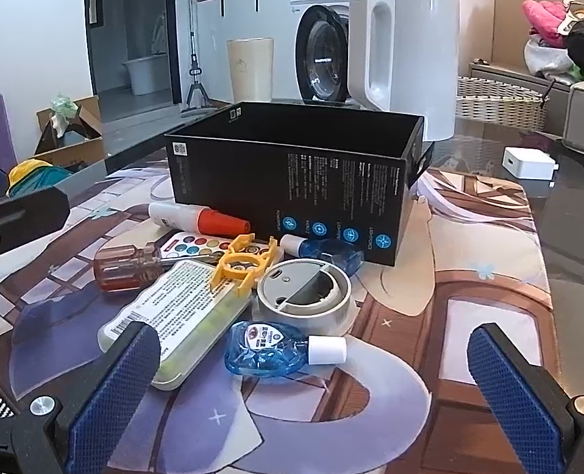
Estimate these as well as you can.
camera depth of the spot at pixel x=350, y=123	0.315 m
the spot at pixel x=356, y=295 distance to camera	0.216 m
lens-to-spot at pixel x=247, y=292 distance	0.197 m
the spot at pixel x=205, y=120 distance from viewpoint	0.301 m
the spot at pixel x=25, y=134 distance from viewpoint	1.435 m
